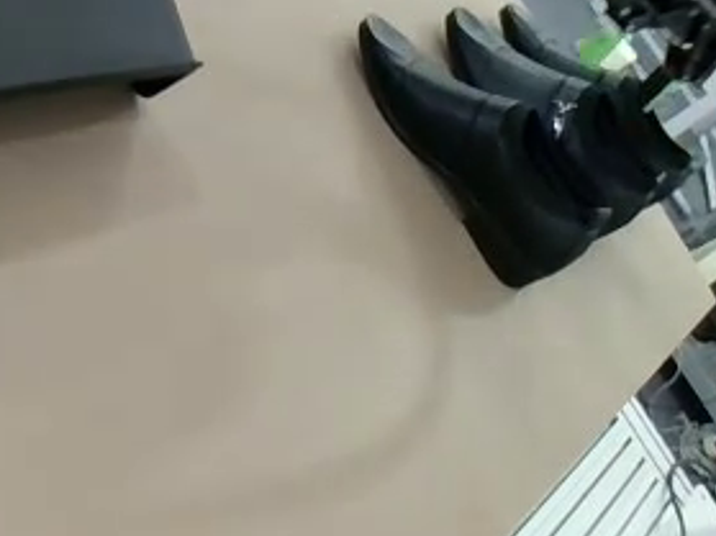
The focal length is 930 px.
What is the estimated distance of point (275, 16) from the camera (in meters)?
0.756

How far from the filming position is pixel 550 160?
0.769 m

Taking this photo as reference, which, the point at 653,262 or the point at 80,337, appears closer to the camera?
the point at 80,337

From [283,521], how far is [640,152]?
479mm

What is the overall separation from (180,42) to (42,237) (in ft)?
0.484

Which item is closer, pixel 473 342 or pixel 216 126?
pixel 216 126

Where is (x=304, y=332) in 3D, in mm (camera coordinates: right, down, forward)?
(-35, 41, 598)

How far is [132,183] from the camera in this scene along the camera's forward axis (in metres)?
0.564

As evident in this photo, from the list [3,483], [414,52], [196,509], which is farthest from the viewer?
[414,52]

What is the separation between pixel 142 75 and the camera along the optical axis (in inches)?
20.99

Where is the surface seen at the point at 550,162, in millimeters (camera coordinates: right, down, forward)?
(160, -90, 769)

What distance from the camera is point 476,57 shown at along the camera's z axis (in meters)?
0.891

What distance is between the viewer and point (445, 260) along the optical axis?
73.7 cm

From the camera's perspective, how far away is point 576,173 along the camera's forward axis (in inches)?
30.50

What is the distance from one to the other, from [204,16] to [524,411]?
39.2cm

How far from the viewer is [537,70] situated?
0.884 metres

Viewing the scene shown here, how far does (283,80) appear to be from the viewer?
2.353 ft

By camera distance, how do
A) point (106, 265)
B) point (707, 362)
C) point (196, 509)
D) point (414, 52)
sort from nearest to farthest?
1. point (196, 509)
2. point (106, 265)
3. point (414, 52)
4. point (707, 362)

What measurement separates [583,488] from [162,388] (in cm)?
57.8

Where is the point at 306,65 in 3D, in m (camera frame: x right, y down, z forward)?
(-0.043, -0.165, 0.748)

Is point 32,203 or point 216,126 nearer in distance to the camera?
point 32,203

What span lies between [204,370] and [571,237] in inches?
13.72

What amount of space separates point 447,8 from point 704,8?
1.130ft
